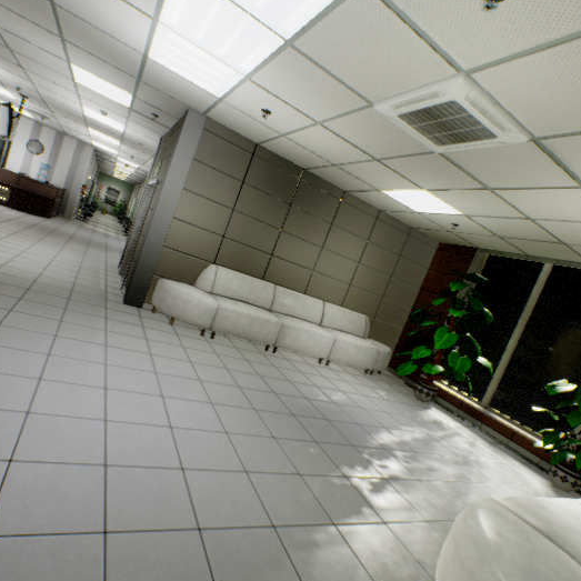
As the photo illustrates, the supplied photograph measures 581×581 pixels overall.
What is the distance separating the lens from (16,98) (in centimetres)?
1019

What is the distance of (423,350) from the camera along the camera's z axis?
6.76m

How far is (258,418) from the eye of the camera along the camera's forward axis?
3.58 metres

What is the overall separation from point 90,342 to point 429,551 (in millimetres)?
3634

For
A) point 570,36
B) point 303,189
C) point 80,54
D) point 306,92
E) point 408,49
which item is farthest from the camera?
point 303,189

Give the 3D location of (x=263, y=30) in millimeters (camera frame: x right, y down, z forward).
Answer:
(-230, -2148, 2963)

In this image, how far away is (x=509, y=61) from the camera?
2.42 metres

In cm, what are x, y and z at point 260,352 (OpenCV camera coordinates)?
(-53, 106, 599)

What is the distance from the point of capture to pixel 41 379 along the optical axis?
8.97 ft

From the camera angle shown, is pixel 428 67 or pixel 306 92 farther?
pixel 306 92

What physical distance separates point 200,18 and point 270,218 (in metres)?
3.63

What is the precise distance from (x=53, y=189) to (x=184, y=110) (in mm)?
9519

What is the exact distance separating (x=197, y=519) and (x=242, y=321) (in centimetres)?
388

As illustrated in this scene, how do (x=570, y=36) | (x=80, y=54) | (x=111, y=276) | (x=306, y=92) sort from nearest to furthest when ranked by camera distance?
(x=570, y=36), (x=306, y=92), (x=80, y=54), (x=111, y=276)

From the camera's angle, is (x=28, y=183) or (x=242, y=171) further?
(x=28, y=183)

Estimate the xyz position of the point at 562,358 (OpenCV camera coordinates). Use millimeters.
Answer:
(4494, 1131, 6191)

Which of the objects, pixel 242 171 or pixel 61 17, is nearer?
pixel 61 17

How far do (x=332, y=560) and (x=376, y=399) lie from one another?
396 centimetres

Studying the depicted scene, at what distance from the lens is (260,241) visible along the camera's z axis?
21.5 ft

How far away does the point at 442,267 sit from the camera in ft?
27.5

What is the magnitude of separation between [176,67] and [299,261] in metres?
3.83

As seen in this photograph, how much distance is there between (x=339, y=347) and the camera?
270 inches

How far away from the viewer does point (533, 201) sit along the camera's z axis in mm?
4456
